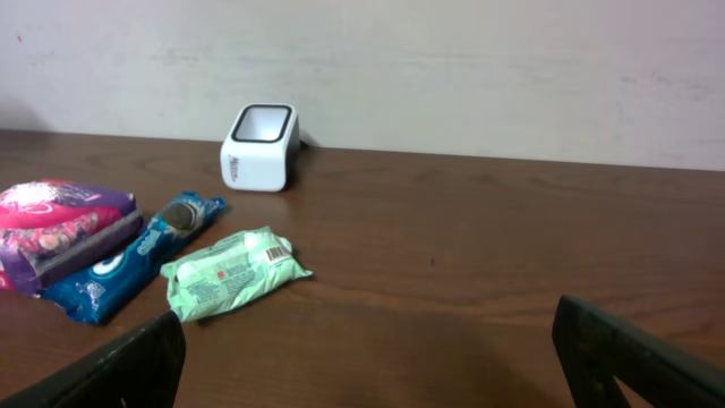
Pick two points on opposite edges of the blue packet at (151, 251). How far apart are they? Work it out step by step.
Actual span ≈ 18.7 cm
Edge pixels: (67, 311), (223, 201)
Apparent span = √((223 - 67)² + (311 - 201)²) = 191 px
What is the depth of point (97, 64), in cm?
61.7
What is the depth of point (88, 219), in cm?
35.2
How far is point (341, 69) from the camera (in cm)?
55.5
